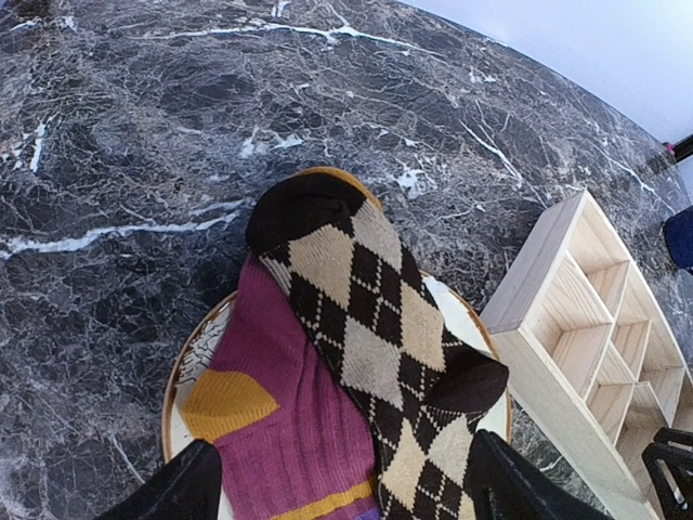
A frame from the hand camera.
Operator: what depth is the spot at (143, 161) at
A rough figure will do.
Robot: around 21 centimeters
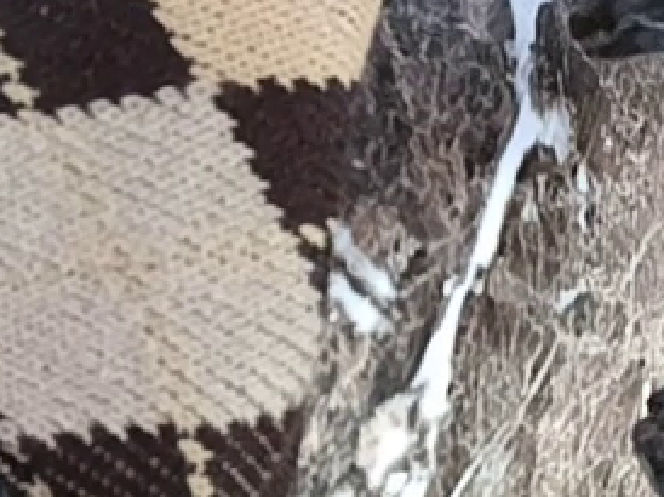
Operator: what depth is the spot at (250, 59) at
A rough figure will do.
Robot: around 8 centimeters
